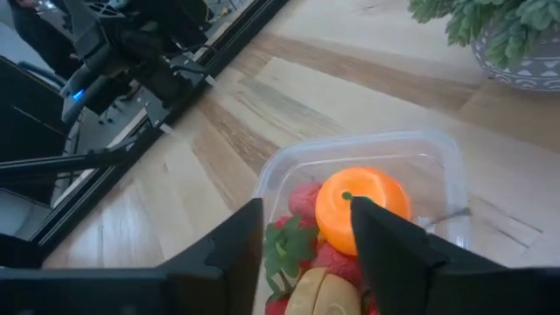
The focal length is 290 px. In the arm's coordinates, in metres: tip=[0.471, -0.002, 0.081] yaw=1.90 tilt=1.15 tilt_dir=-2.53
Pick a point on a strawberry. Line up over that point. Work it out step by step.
Strawberry: at (341, 263)
Where the gripper would land: (383, 278)
Error right in the picture ≈ -0.014 m
Error up in the picture ≈ 0.002 m
Picture right, in the arm's axes = (cos(yaw), sin(yaw)) = (cos(1.90), sin(1.90)) = (-0.323, 0.946)
Picture up, in the arm's axes = (-sin(yaw), cos(yaw)) = (-0.946, -0.323)
Move = error right * picture right + error up * picture up = -0.014 * (-0.323, 0.946) + 0.002 * (-0.946, -0.323) = (0.003, -0.014) m
Target = tip + move = (0.471, -0.002) + (0.003, -0.014) = (0.474, -0.016) m
Length of the move = sqrt(0.003^2 + (-0.014)^2) = 0.014 m
Lined up to begin with (within 0.02 m)? 0.014 < 0.02, so yes
